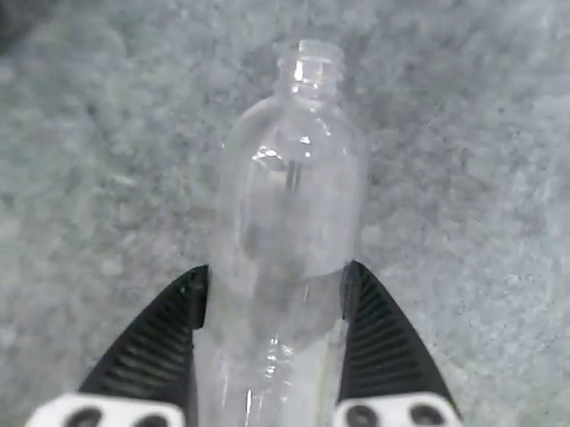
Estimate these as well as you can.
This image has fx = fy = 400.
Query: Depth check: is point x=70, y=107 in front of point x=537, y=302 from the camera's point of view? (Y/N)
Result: Y
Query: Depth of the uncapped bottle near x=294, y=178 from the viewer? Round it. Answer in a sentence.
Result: The camera's distance to the uncapped bottle near x=294, y=178 comes out to 13 cm.
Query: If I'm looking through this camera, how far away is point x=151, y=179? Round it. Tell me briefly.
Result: The range from the camera to point x=151, y=179 is 13 cm.
